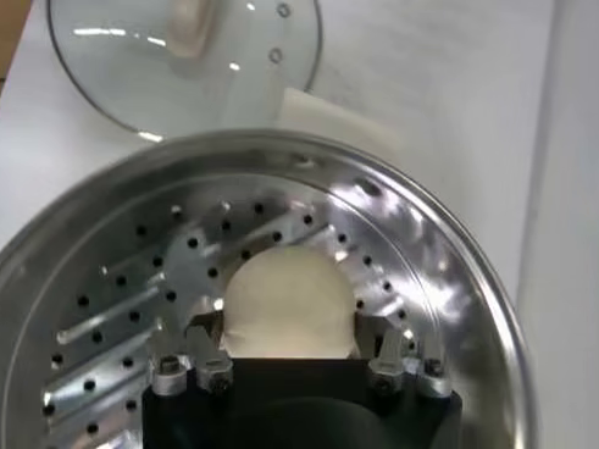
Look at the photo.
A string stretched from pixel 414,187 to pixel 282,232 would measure 8.3 cm.
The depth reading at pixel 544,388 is 48.3 cm.
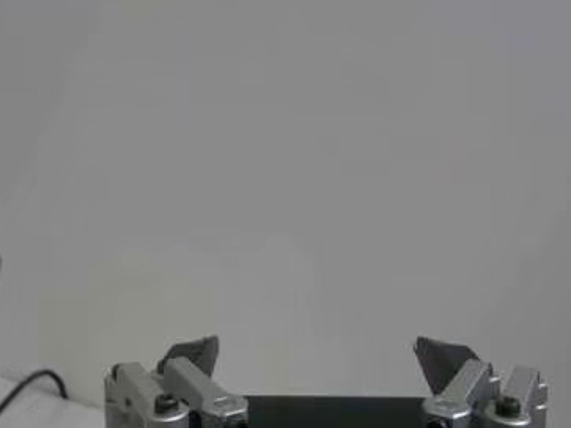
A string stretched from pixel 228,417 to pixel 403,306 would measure 36.5 cm.
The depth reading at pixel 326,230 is 50.2 cm.
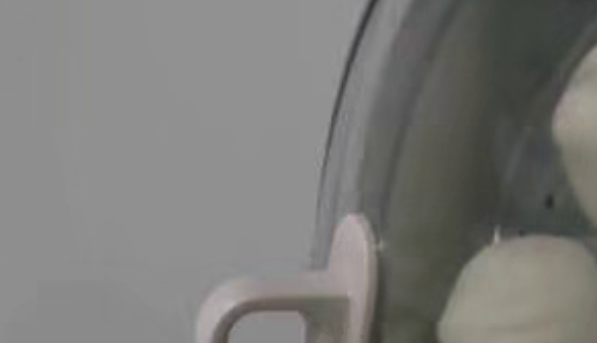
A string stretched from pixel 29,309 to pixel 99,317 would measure 5.5 cm.
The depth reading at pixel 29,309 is 49.0 cm.
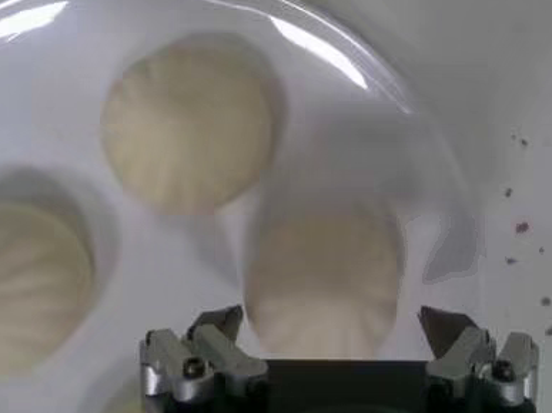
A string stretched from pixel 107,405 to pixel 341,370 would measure 14.5 cm.
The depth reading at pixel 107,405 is 24.4 cm.
